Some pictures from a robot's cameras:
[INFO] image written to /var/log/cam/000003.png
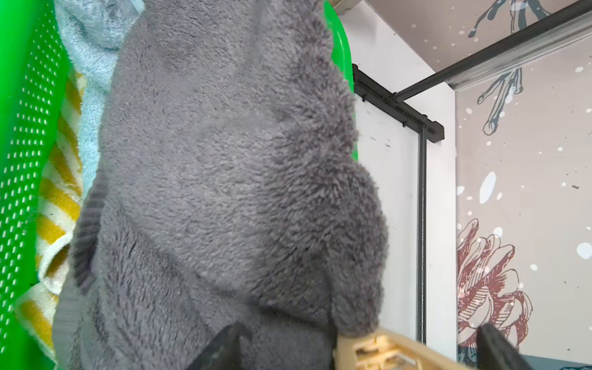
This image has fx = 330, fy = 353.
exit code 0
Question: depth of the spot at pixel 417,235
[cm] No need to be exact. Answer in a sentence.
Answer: Its depth is about 53 cm.

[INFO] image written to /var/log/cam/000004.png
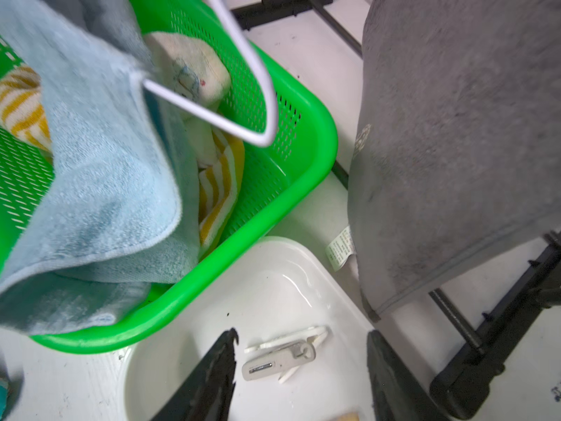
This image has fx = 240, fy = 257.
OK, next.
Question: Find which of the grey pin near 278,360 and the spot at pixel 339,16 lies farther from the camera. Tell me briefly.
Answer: the spot at pixel 339,16

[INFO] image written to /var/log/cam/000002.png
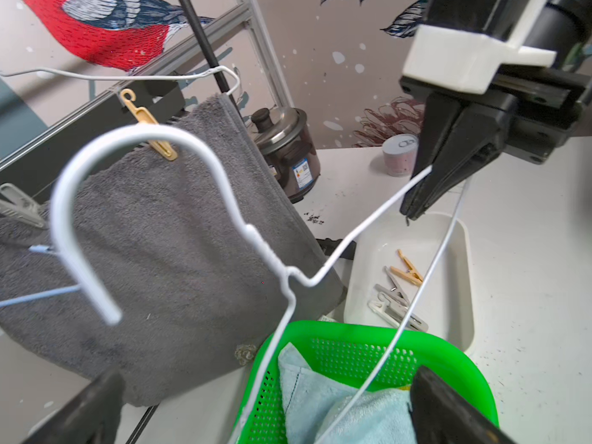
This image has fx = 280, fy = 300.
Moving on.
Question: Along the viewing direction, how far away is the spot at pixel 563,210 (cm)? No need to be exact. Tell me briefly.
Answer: Depth: 52 cm.

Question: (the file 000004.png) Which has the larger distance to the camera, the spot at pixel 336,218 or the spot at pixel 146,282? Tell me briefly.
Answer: The spot at pixel 336,218, by depth.

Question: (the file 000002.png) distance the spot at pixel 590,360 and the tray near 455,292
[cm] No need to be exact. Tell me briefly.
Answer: Roughly 15 cm in a straight line.

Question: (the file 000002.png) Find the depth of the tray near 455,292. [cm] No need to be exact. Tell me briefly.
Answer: 48 cm, roughly.

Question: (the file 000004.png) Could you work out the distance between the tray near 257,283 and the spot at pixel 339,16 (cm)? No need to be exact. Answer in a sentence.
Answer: It comes to 51 cm.

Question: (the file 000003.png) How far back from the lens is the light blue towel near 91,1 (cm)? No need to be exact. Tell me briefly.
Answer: About 21 cm.

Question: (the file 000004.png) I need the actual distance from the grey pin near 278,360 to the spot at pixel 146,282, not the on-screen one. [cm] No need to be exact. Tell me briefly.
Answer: About 12 cm, straight-line.

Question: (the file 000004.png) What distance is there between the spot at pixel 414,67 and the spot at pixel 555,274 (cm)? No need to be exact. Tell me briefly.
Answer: Looks like 28 cm.

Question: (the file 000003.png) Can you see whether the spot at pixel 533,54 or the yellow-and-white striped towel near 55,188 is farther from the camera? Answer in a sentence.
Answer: That's the spot at pixel 533,54.

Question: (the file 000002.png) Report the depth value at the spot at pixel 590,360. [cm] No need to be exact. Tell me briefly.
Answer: 38 cm from the camera.

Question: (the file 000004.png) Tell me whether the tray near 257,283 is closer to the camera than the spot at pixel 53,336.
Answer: no

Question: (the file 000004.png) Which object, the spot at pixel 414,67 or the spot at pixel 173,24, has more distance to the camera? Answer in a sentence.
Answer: I think the spot at pixel 173,24.

